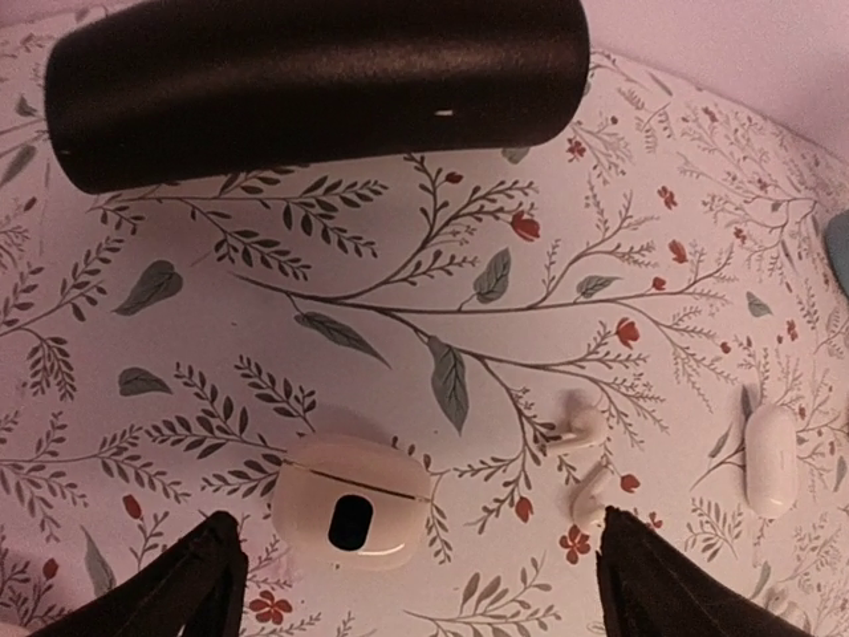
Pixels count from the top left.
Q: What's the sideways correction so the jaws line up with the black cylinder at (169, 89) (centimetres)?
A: left 9 cm
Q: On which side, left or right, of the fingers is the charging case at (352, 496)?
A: left
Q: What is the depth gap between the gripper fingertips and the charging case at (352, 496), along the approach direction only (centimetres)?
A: ~4 cm
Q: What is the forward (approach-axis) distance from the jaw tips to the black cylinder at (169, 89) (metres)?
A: ~0.08 m
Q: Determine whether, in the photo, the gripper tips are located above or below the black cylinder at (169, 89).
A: below
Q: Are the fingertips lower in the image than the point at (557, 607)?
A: no
